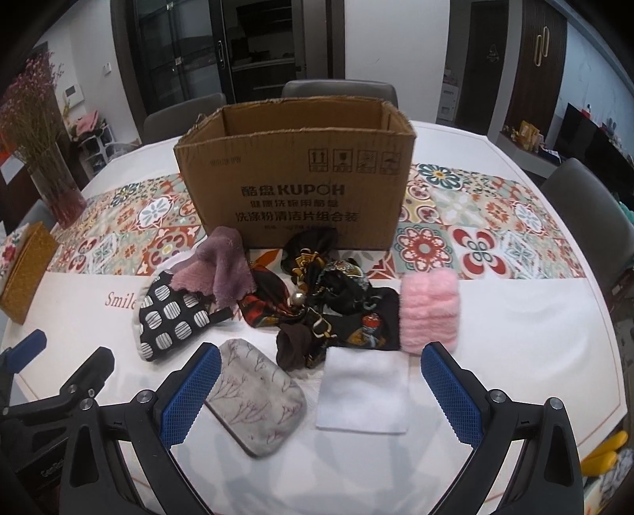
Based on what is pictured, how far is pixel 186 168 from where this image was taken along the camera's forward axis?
0.678 feet

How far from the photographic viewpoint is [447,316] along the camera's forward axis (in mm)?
180

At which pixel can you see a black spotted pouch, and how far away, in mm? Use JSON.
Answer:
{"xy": [170, 317], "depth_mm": 217}

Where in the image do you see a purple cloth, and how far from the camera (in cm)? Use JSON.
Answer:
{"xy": [222, 269], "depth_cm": 24.5}

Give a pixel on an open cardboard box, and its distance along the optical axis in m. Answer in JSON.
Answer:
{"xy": [293, 190], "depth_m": 0.232}

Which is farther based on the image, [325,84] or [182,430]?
[325,84]

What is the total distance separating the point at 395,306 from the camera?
233mm

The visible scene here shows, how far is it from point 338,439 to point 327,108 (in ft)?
1.26

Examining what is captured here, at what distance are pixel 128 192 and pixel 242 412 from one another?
601 mm

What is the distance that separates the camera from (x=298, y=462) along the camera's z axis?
0.543 ft

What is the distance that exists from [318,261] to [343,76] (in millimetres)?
1433

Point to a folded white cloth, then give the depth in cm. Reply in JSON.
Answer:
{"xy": [363, 390], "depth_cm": 20.0}

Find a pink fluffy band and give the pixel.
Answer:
[430,311]

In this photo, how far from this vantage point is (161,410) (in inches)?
2.28

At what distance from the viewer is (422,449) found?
16.5 centimetres

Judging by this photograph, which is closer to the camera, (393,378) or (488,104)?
(393,378)

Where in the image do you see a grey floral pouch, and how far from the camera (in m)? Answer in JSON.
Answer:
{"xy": [258, 396], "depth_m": 0.186}

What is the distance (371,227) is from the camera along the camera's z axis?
10.52 inches

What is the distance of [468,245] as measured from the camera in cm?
30.7

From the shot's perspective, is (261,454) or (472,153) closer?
(261,454)

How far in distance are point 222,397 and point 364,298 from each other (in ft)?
0.53

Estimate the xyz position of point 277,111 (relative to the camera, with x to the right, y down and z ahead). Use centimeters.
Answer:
(-6.0, -22.6, 28.5)

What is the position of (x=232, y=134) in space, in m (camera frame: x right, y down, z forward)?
(-0.134, -0.209, 0.310)
